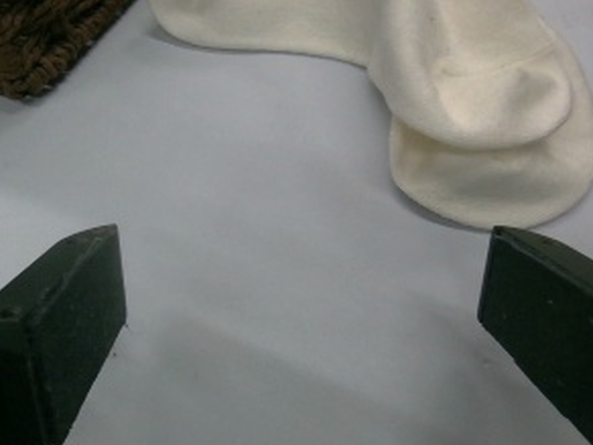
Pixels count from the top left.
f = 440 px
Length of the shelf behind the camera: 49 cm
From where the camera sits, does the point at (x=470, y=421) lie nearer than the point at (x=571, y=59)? Yes.
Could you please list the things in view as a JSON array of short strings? ["cream socks", "brown woven object", "pale grey surface", "dark gripper fingers"]
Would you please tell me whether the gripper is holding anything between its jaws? No, it's empty.
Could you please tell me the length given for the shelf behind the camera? The shelf's length is given as 49 cm.
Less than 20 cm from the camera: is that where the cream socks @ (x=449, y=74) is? Yes.
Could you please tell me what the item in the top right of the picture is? Cream-coloured socks
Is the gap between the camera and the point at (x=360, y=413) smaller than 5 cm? No.
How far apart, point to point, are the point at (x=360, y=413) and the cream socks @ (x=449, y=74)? Roughly 10.7 cm.
